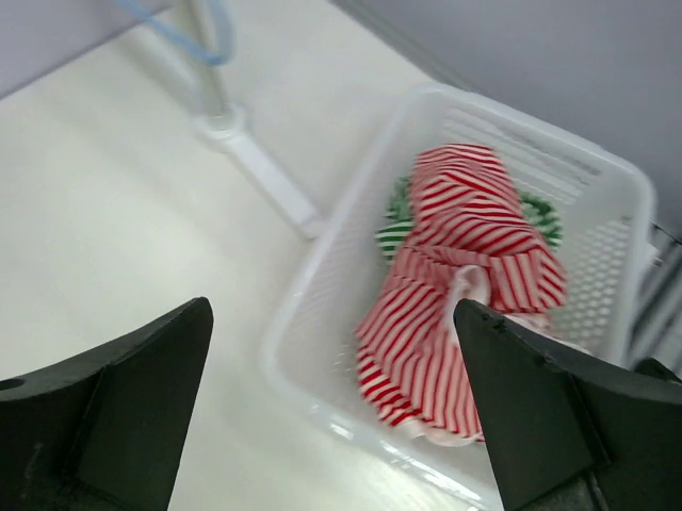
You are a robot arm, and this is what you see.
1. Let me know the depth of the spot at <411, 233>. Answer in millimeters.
It's about 399mm away.
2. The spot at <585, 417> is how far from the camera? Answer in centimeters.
The spot at <585, 417> sits about 7.5cm away.
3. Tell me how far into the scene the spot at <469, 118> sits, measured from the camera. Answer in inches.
The camera is 17.0in from the spot at <469, 118>.
